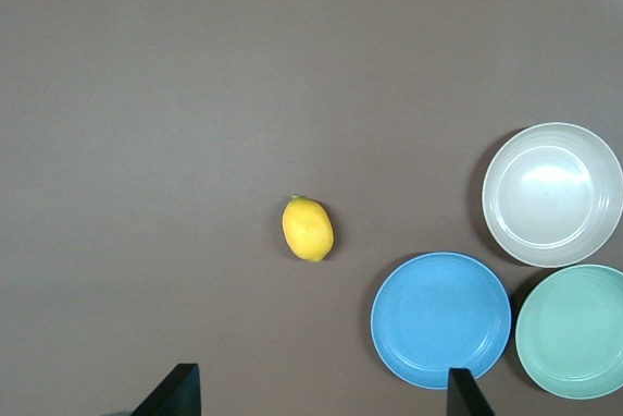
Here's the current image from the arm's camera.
1. The lemon located at (308, 230): how wide in m? Just the number.
0.061
2. How long do you think the lemon located at (308, 230) is in m? Just the number.
0.090
3. I'm about to grab the blue plate located at (440, 310). How wide is it in m? Just the number.
0.195
4. Find the depth of the pale mint green plate located at (585, 322). Use m. Just the number.
0.608
